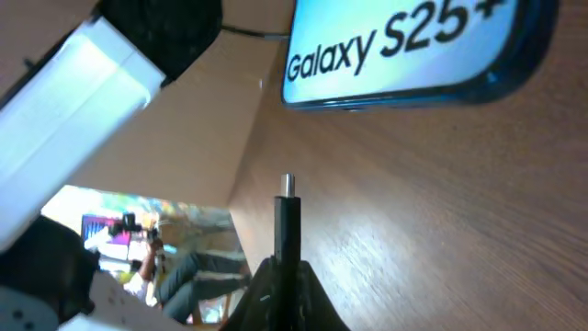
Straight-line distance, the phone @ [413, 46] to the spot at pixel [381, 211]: 337 mm.
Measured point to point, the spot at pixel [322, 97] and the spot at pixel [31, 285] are 269 mm apart.
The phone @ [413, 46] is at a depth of 54 mm.
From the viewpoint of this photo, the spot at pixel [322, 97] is 79 mm away.
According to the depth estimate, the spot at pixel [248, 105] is 823 mm from the camera.
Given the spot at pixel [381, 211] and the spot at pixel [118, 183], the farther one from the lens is the spot at pixel [118, 183].
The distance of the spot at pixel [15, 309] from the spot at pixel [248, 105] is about 673 mm.
